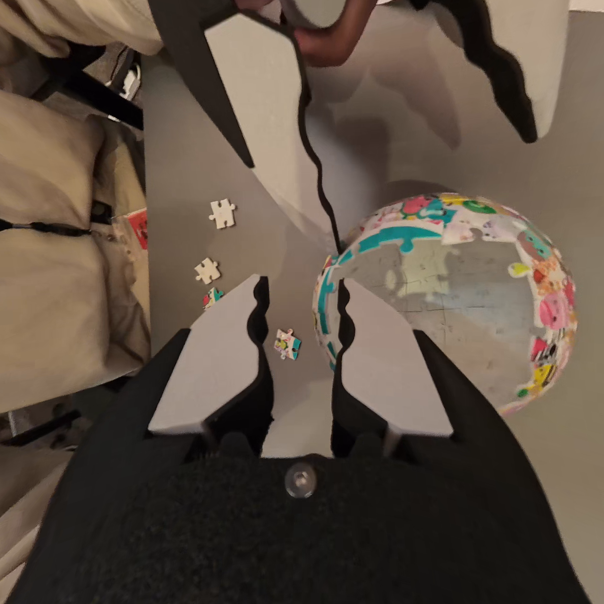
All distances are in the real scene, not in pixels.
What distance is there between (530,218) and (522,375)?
0.457ft

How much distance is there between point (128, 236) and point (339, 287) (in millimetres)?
412

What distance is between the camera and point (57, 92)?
0.414 meters

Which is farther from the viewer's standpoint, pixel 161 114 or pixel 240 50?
pixel 161 114

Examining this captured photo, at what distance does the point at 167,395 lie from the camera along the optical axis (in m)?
0.069

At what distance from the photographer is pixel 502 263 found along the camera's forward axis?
9.6cm

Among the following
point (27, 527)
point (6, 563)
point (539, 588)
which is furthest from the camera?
point (27, 527)

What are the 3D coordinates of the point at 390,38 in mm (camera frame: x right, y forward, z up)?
(67, 193, 199)

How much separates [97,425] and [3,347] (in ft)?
1.183

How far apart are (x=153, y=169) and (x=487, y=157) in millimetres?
355

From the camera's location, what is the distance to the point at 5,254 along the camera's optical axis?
29.4cm

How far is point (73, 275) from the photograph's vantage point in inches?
13.49

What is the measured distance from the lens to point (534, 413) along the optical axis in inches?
7.81

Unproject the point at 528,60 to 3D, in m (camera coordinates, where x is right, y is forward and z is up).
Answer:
(0.072, 0.081, 0.077)

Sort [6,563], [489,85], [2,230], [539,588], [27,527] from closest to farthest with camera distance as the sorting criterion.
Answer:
[539,588] < [489,85] < [6,563] < [27,527] < [2,230]

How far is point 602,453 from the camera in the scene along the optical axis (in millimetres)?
185

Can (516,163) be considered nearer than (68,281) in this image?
Yes

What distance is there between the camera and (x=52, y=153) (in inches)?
13.13

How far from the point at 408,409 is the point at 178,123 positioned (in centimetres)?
36.6

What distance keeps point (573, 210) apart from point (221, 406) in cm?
24.0

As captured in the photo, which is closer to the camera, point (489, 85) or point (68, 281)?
point (489, 85)

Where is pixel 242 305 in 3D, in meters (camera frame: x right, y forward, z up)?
(-0.024, 0.103, -0.001)

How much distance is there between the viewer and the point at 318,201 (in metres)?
0.111
